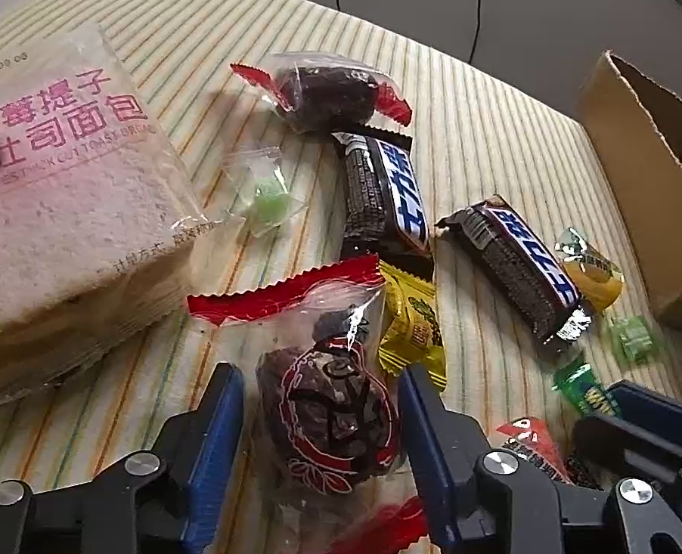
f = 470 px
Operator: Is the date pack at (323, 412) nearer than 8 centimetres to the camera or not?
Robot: No
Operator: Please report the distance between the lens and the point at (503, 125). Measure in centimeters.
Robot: About 28.8 centimetres
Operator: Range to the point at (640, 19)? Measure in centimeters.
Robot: About 50.5 centimetres
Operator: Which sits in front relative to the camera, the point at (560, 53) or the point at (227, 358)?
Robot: The point at (227, 358)
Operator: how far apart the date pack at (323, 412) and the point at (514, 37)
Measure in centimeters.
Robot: About 65.0 centimetres
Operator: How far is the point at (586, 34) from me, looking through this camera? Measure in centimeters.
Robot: About 54.6 centimetres
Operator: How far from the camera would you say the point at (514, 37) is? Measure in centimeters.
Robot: About 57.5 centimetres
